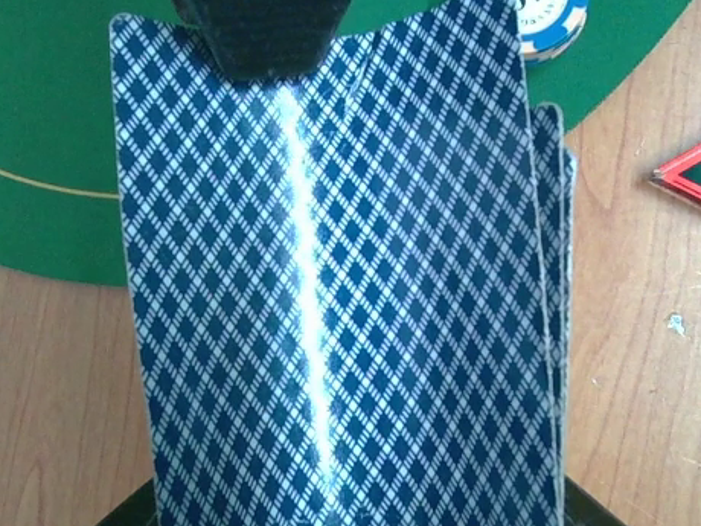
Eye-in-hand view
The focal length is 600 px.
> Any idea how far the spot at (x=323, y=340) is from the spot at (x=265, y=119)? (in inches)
They're about 1.1 inches apart.
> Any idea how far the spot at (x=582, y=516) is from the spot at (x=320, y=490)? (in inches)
They're about 1.2 inches apart.
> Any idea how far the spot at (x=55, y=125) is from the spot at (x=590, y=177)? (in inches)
They're about 8.2 inches apart.
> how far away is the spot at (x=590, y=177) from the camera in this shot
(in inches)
8.2 inches.
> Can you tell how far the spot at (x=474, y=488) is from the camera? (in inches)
2.7 inches, roughly.
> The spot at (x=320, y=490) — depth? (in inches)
Somewhere near 2.7 inches.
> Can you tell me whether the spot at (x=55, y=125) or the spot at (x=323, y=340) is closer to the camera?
The spot at (x=323, y=340), by the look of it.
